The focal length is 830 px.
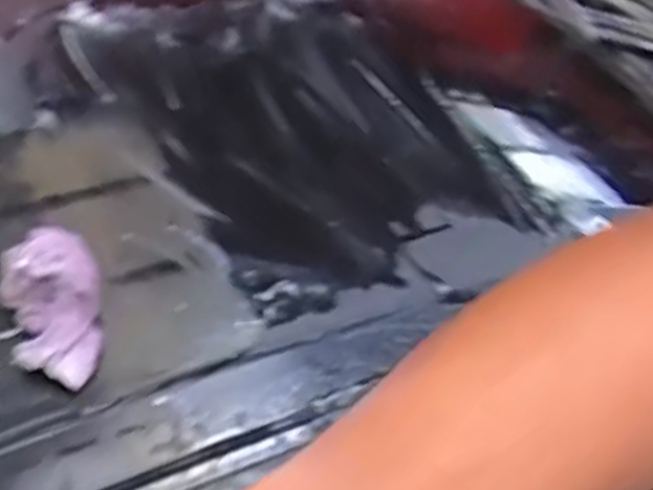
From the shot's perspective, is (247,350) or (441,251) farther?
(441,251)

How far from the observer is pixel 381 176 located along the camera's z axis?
0.87 meters

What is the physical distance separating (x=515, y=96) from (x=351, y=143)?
552 mm

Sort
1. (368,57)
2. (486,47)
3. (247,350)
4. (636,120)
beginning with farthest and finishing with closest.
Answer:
(486,47) > (636,120) > (368,57) > (247,350)

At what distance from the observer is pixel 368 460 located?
7.59 inches

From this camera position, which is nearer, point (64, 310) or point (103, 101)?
point (64, 310)

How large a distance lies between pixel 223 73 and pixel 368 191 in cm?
22.5

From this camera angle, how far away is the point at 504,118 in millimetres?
1418

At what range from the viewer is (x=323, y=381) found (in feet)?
2.24

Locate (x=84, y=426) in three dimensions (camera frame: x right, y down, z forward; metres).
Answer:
(-0.180, 0.135, 0.620)

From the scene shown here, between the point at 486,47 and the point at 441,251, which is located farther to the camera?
the point at 486,47

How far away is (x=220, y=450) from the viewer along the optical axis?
0.64 m

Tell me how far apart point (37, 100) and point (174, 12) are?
23.4cm

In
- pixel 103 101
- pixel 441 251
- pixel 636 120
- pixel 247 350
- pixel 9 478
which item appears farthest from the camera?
pixel 636 120

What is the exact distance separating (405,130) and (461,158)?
0.261ft

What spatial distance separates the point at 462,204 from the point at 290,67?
27.7 cm

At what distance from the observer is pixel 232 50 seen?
967 millimetres

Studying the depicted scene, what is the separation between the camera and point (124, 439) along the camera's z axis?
62.6 centimetres

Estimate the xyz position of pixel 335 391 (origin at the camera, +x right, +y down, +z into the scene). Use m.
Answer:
(0.008, 0.119, 0.683)

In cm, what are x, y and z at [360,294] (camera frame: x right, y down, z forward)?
(2.9, 4.3, 73.8)

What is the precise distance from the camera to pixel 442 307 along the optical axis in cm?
74.3

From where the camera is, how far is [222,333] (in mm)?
699

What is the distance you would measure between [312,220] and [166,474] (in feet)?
0.93
